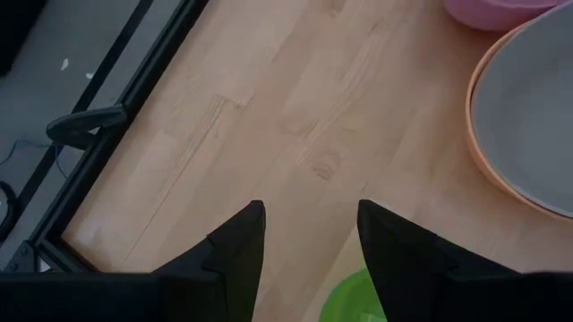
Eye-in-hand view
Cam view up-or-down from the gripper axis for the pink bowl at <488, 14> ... up
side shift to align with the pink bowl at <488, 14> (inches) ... right 6
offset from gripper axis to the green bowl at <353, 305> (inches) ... right 2, then down 7
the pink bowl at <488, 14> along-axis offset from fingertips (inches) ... 7
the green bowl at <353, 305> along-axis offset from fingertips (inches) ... 5
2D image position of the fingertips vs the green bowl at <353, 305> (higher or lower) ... higher
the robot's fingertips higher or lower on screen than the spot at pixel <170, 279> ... higher
